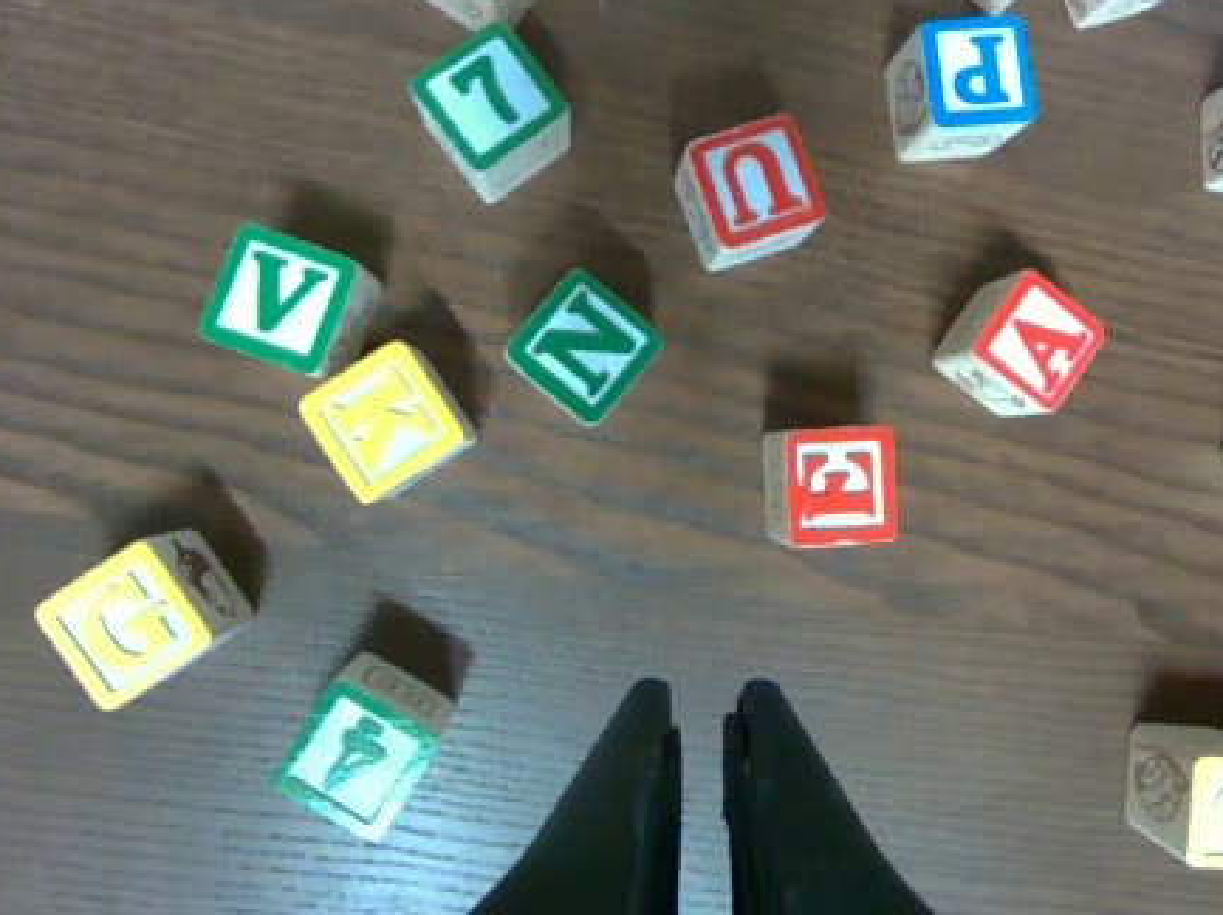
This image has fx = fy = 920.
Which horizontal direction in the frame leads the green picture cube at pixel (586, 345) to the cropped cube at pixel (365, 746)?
left
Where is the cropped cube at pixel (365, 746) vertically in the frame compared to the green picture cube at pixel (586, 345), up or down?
down
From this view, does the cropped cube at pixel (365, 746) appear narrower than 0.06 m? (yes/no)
yes
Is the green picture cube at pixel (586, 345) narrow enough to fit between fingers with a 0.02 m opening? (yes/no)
no
